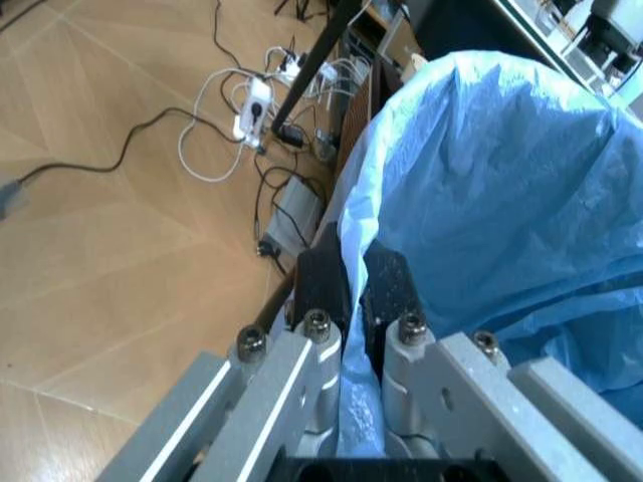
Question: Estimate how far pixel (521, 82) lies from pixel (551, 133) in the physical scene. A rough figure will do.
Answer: ~30 mm

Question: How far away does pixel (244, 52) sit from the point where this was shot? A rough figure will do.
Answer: ~1463 mm

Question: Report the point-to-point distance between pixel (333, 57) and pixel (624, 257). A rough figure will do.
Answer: ~1719 mm

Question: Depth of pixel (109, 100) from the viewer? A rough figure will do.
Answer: ~975 mm

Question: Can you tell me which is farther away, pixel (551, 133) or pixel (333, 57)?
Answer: Pixel (333, 57)

